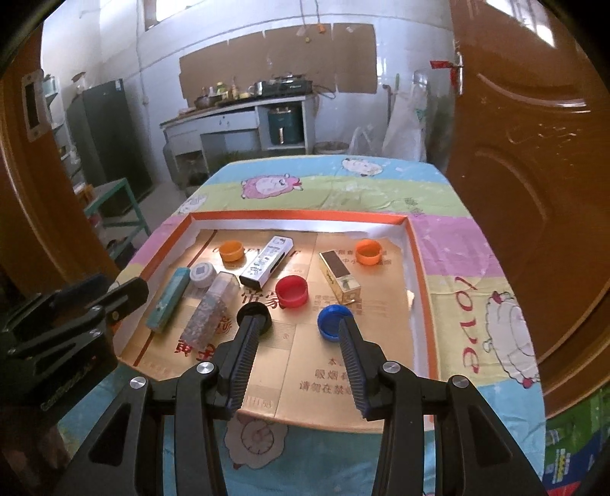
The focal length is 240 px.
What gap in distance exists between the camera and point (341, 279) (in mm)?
210

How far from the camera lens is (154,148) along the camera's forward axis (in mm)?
2125

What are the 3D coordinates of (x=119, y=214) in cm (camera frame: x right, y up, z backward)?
(-190.7, 49.7, -191.1)

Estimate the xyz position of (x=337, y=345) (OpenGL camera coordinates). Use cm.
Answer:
(3.1, -7.0, -18.6)

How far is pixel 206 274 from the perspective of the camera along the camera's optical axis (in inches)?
9.43

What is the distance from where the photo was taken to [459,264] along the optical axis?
0.784ft

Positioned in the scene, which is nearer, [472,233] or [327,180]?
[472,233]

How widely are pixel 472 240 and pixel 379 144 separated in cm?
124.8

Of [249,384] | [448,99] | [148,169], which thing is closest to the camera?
[249,384]

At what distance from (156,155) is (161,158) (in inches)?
3.36

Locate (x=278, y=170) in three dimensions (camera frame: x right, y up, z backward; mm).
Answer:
(-49, 197, -486)

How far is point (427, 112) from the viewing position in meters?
1.04

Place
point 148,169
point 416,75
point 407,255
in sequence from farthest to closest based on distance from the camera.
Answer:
point 148,169 → point 416,75 → point 407,255

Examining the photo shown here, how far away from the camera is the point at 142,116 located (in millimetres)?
1848

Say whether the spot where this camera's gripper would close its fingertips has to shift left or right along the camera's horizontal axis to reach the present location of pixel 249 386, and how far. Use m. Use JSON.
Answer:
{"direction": "left", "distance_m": 0.042}

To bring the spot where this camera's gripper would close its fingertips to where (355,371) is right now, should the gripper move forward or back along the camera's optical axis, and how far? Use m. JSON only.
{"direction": "back", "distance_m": 0.046}

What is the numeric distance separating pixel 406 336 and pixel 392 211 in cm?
20.9

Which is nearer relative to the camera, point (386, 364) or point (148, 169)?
point (386, 364)

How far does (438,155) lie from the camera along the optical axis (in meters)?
1.20

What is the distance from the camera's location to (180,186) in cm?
203.7

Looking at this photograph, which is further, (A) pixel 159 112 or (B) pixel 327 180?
(A) pixel 159 112

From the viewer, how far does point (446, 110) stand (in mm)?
1044

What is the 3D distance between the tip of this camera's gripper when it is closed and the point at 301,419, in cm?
8.0

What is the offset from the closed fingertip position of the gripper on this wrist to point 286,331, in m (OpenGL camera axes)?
(-0.014, -0.025, -0.071)

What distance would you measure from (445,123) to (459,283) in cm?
143.7

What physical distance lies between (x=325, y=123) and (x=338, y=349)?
1939 mm

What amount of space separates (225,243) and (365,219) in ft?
0.57
